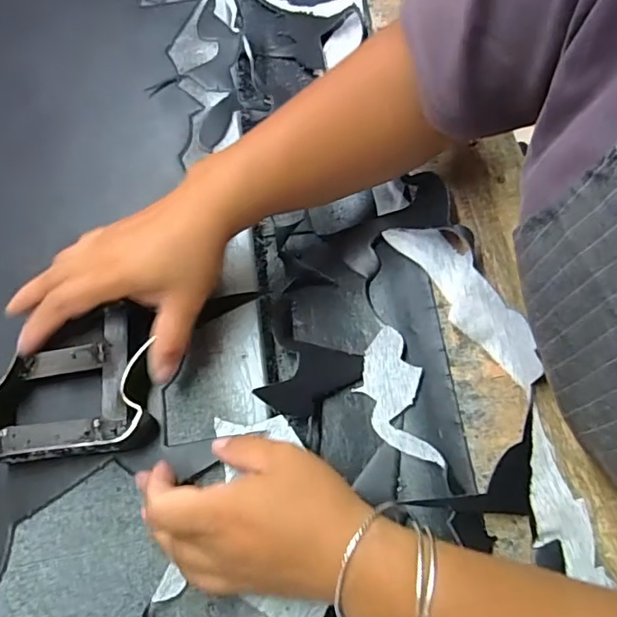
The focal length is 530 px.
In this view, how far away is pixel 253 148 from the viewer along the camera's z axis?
35.6cm

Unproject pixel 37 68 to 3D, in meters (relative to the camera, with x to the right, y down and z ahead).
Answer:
(-0.266, -0.235, 0.516)

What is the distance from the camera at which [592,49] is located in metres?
0.221

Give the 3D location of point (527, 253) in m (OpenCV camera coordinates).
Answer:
(0.113, -0.028, 0.271)

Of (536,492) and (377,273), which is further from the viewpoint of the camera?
(377,273)

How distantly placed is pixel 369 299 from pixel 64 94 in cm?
35.6

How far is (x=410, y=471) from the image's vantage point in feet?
1.261

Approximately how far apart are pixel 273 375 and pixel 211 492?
0.468 ft

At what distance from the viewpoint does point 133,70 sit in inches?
20.29

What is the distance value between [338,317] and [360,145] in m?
0.144

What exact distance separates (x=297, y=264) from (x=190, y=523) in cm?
23.5

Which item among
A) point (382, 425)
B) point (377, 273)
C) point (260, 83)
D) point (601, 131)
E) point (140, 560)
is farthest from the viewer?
point (260, 83)

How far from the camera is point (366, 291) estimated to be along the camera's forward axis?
1.462 feet

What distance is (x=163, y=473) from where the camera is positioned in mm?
318

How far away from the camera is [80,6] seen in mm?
545

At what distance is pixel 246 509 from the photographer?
0.285 m

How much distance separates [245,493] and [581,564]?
0.222 meters

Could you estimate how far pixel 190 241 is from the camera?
0.345m

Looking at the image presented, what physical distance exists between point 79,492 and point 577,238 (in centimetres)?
34.9

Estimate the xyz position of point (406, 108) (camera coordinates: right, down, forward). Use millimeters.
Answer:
(70, -142, 374)

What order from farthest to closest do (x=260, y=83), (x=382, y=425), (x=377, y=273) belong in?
1. (x=260, y=83)
2. (x=377, y=273)
3. (x=382, y=425)

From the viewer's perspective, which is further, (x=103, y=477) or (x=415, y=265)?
(x=415, y=265)

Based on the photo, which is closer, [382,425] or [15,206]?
[382,425]
